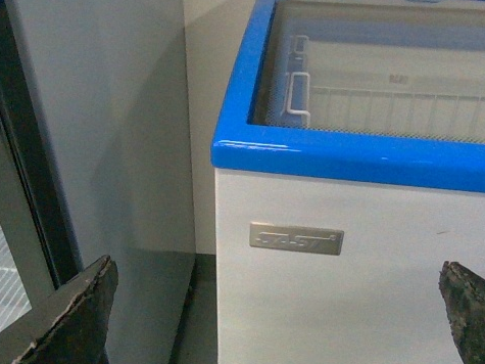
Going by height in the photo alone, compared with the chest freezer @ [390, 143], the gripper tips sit lower.
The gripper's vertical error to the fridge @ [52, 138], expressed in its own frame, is 7 cm down.
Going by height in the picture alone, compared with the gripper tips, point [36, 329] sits lower.
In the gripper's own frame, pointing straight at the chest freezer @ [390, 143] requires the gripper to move down.
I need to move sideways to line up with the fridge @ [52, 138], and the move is 18 cm to the left.
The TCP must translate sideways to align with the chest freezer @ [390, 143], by 9 cm to the right.
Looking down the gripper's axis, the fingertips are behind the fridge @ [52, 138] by 26 cm.
